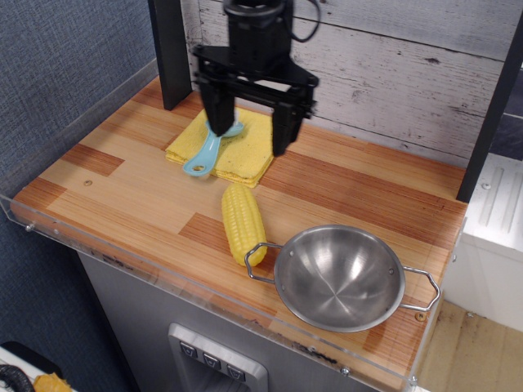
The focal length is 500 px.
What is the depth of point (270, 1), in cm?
32.0
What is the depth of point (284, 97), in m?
0.351
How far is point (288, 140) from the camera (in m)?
0.368
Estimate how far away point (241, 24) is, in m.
0.329
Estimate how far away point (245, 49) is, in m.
0.339
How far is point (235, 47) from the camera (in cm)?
34.3
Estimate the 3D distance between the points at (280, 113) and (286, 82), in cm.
2.3
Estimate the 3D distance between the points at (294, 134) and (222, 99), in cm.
6.4
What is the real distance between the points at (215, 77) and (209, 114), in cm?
3.0
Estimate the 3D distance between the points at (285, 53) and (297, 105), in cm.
4.5
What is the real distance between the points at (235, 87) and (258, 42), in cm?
5.0
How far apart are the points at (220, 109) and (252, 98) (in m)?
0.035
